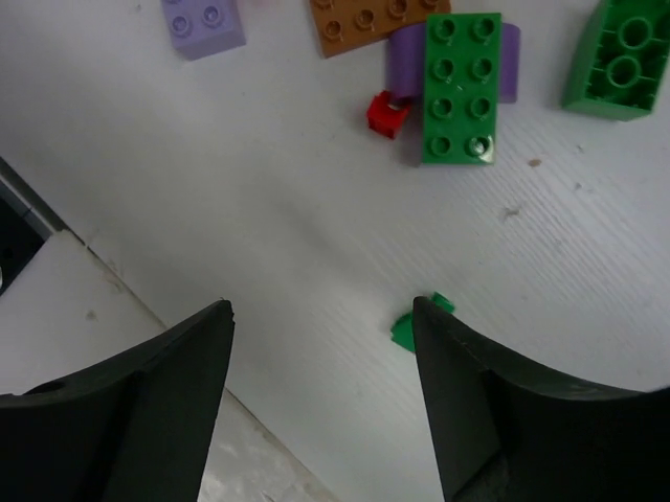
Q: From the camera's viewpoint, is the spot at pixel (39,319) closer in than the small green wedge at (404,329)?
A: no
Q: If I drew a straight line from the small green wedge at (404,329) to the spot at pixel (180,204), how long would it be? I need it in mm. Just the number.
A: 138
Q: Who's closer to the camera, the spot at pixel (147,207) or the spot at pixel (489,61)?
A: spot at pixel (489,61)
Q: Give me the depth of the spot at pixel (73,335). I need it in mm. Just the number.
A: 242
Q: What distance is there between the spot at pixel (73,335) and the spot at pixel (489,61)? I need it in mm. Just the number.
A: 264
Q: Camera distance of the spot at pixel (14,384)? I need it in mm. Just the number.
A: 250
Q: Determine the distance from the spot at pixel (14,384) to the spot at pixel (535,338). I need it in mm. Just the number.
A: 306
